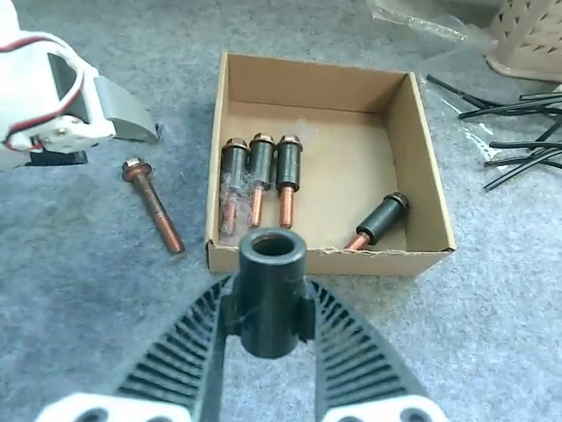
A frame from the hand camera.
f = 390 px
Work out how far the black sleeve at (270, 285) is from the camera's viewpoint. (Unit: centimeters) Leave out the unit.
10.8
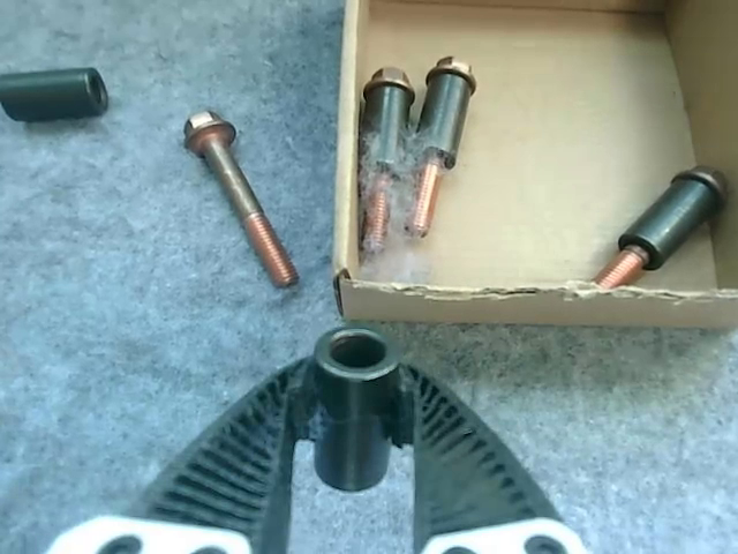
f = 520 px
Work out how far the loose sleeve at (52, 92) is from the camera's viewpoint. (Unit: centimeters) Leave out the unit.
20.0
